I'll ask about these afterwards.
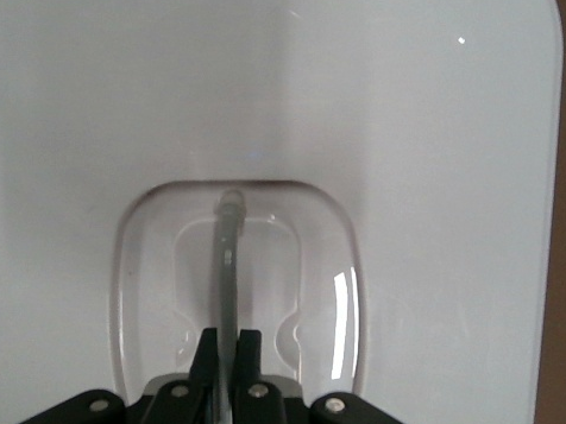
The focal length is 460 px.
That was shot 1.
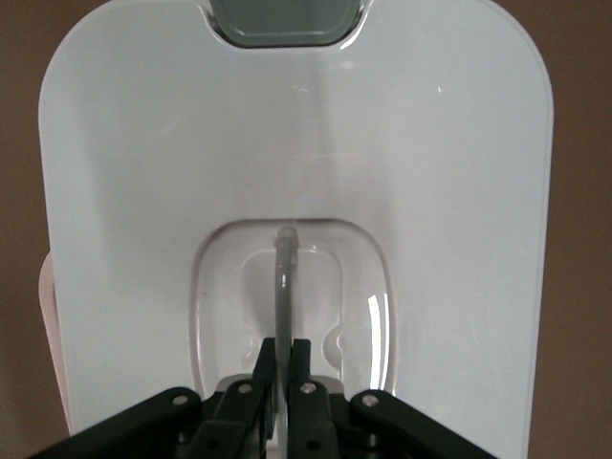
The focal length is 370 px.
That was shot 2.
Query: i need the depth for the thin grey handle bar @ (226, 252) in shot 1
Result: 16.0 centimeters.
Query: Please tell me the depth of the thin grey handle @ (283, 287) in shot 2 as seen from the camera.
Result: 15.2 centimeters.
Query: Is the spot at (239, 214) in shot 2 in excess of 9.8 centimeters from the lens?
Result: Yep.
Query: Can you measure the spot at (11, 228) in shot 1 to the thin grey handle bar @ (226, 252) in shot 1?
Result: 8.0 centimeters.
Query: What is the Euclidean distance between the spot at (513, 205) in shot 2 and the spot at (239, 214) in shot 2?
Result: 11.6 centimeters.
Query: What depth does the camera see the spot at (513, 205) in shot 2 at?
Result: 15.2 centimeters.
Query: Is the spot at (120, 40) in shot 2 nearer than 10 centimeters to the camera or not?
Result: Nope.
